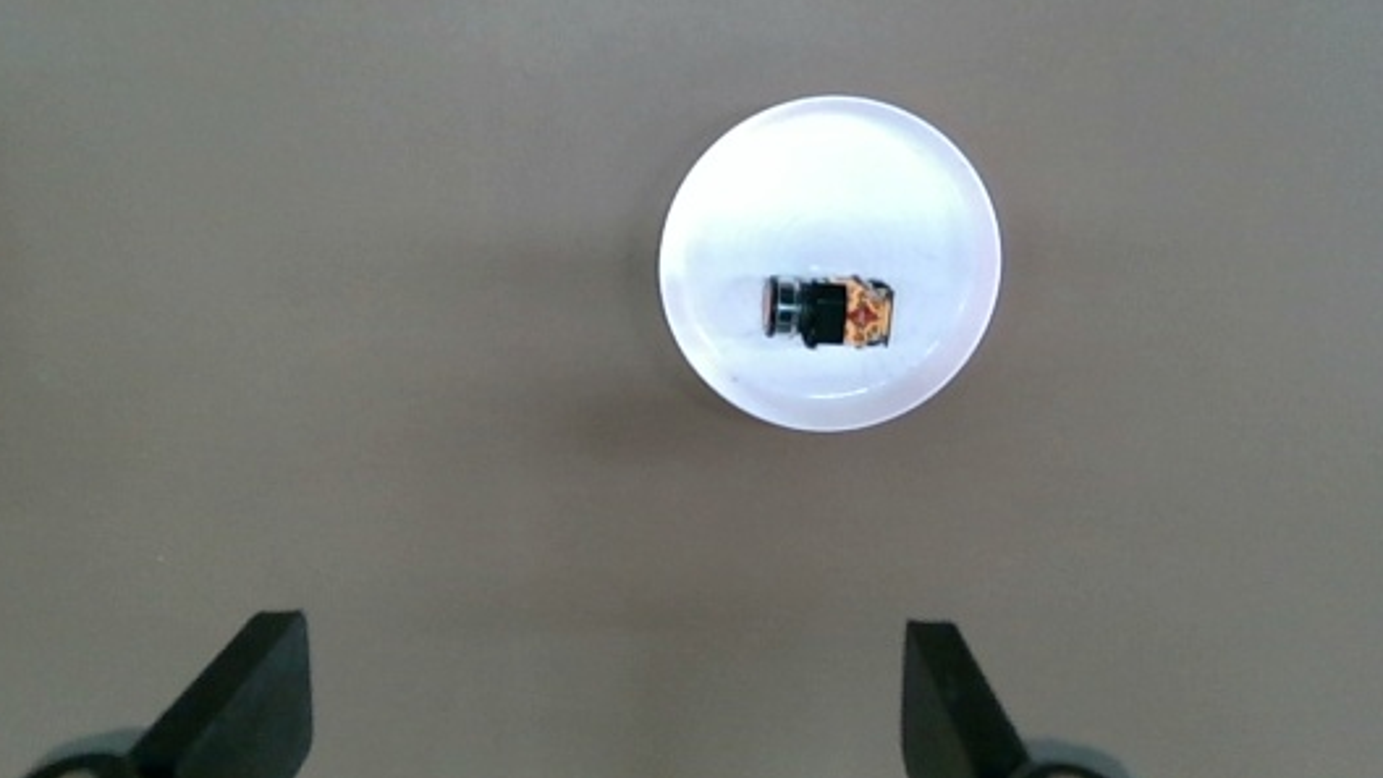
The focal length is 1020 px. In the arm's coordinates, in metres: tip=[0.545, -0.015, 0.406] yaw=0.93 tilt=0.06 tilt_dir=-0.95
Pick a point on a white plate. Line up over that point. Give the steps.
White plate: pixel (823, 187)
Spot straight below the gripper: (668, 262)
Offset right in the image ≈ 0.085 m
Offset up in the image ≈ 0.040 m
Image right, in the arm's axes = (cos(yaw), sin(yaw)) = (cos(0.93), sin(0.93)) = (0.598, 0.802)
Image up, in the arm's axes = (-sin(yaw), cos(yaw)) = (-0.802, 0.598)
Move = offset right × image right + offset up × image up = 0.085 × (0.598, 0.802) + 0.040 × (-0.802, 0.598) = (0.019, 0.092) m
New position = tip + move = (0.545, -0.015) + (0.019, 0.092) = (0.564, 0.077) m
Distance to move = √(0.019² + 0.092²) = 0.094 m
Lined up to begin with (within 0.02 m)? 0.094 ≥ 0.02, so no
